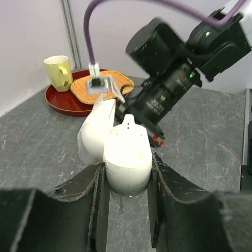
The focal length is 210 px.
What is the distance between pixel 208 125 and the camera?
574 mm

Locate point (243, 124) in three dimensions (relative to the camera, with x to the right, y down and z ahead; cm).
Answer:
(33.5, -0.4, 57.1)

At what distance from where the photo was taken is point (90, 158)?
10.8cm

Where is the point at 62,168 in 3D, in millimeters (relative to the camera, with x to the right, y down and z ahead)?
(-148, 100, 484)

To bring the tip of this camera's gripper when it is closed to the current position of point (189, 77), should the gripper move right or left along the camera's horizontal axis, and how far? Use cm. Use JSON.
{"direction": "right", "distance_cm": 9.4}

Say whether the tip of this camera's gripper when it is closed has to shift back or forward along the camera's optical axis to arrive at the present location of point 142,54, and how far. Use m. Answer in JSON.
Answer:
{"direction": "forward", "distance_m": 0.131}

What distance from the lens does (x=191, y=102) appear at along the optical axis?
0.67 meters

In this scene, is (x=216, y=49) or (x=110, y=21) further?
(x=110, y=21)

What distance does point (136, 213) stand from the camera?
1.276 ft

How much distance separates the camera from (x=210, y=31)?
0.937ft

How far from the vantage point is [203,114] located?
0.61 meters

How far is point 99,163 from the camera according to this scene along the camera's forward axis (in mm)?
114

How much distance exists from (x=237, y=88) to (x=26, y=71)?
2.522ft

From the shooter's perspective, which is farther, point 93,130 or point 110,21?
point 110,21

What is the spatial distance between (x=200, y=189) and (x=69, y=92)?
0.73 metres

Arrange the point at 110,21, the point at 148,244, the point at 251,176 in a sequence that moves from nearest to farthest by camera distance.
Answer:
the point at 148,244 → the point at 251,176 → the point at 110,21

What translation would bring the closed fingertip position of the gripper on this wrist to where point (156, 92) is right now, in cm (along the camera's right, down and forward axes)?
(4.5, -7.2, 17.1)

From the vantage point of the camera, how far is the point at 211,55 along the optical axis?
285 millimetres

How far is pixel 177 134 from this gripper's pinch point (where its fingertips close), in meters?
0.43

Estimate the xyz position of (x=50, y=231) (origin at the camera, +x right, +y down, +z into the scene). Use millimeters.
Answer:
(-16, 23, 45)

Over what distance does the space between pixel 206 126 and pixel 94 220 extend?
0.55m

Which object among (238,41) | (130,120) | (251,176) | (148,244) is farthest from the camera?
(251,176)

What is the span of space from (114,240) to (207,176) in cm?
23.5

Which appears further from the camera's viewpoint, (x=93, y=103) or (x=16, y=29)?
(x=16, y=29)

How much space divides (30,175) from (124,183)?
1.461 feet

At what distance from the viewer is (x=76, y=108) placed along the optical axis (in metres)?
0.67

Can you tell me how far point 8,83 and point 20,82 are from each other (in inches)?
1.84
